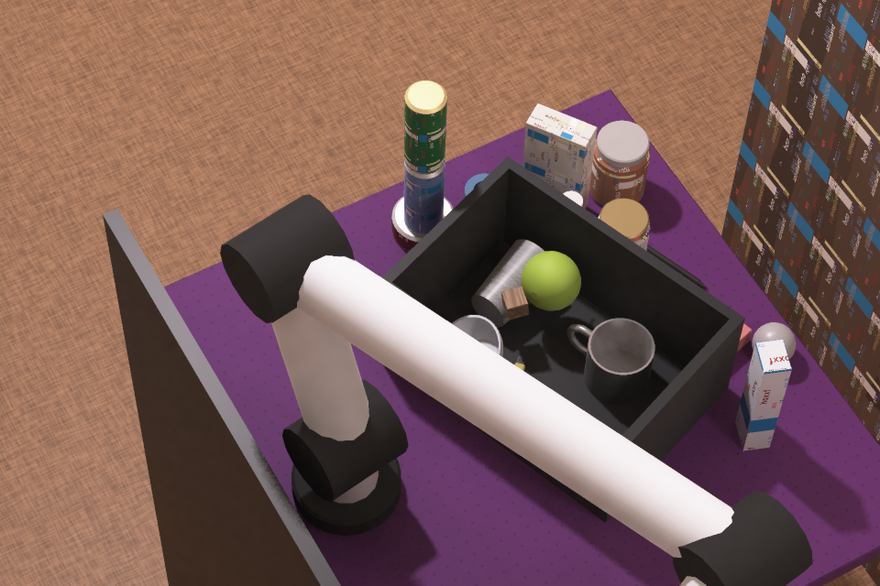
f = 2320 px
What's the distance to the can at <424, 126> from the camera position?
Roughly 2.90 metres from the viewpoint.
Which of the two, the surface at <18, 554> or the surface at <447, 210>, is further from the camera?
The surface at <18, 554> is deeper.
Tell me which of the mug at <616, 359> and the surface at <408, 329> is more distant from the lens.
The mug at <616, 359>, it's more distant.
